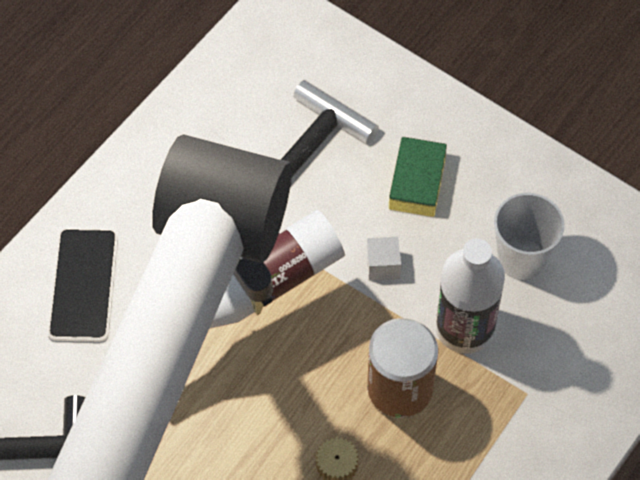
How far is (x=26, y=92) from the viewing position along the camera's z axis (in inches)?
116.93

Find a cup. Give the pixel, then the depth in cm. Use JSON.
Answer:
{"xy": [527, 233], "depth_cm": 199.4}

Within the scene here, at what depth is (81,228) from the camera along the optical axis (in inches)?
79.16

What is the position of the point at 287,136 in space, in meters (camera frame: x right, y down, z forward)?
(-0.039, -0.126, 2.076)

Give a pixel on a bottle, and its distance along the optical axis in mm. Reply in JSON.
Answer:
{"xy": [469, 298], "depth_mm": 1822}

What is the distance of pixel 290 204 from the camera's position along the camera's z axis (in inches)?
79.99

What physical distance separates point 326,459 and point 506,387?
0.734ft

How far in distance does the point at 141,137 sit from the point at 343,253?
1.155 feet

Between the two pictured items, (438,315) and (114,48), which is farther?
(114,48)

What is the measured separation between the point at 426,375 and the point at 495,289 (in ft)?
0.386

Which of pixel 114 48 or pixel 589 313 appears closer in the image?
pixel 589 313

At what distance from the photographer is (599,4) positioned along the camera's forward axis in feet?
10.011

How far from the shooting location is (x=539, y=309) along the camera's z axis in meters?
1.965

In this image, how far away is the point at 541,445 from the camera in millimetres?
1886

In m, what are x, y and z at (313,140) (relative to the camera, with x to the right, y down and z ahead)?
(-0.008, -0.119, 2.046)

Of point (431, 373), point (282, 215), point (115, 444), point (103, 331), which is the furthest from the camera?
point (103, 331)

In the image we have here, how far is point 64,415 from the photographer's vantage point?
1.884m

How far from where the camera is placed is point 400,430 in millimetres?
1895

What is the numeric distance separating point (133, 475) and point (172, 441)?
475mm
